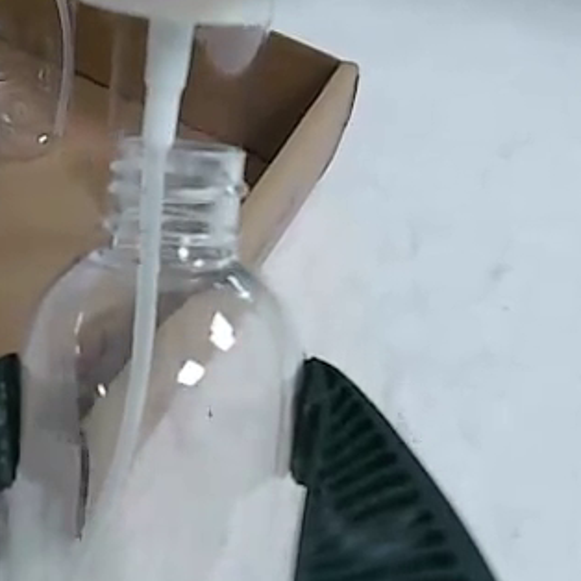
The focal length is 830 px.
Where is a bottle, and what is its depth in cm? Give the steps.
Pixel: (210, 485)
Opposite edges: (22, 423), (289, 426)
Size in the image = √((289 - 22)² + (426 - 423)²) = 267 px
Actual size ≈ 4.1 cm
Distance from the camera = focal length · actual size / size in the image = 830 · 4.1 / 267 = 12.7 cm
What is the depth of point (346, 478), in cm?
10.4
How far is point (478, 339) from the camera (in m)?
0.262
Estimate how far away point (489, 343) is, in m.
0.262
